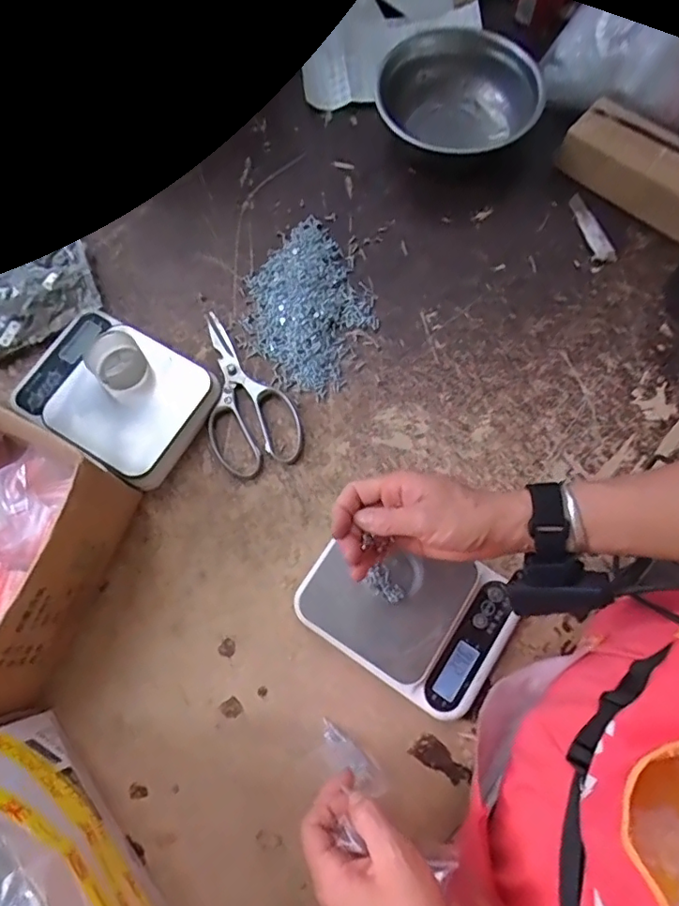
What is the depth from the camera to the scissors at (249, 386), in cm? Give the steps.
Edge pixels: (207, 312), (262, 464)
Actual size parallel to the image plane ≈ 17.9 cm
Size in the image = √((262 − 207)² + (464 − 312)²) = 162 px
Focal length ≈ 560 px
Depth = focal length × actual size ÷ size in the image = 560 × 17.9 ÷ 162 = 61.9 cm
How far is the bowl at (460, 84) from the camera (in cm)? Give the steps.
Edge pixels: (375, 91), (544, 91)
Actual size parallel to the image plane ≈ 21.7 cm
Size in the image = 544 − 375 = 169 px
Depth = focal length × actual size ÷ size in the image = 560 × 21.7 ÷ 169 = 71.9 cm
